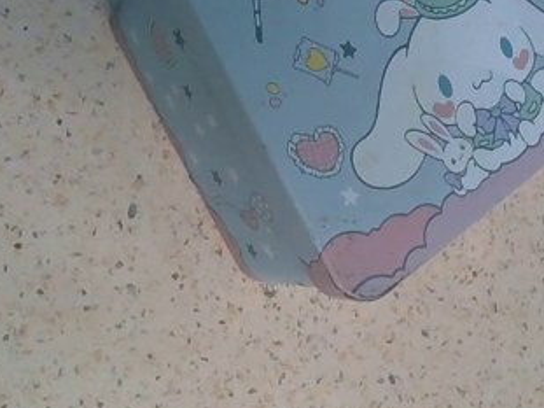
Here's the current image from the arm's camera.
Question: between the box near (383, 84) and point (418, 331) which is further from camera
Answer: point (418, 331)

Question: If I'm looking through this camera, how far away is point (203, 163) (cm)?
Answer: about 24.7 centimetres

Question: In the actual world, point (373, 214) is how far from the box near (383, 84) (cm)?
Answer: about 4.2 centimetres

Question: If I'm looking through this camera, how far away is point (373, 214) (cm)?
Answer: about 21.4 centimetres

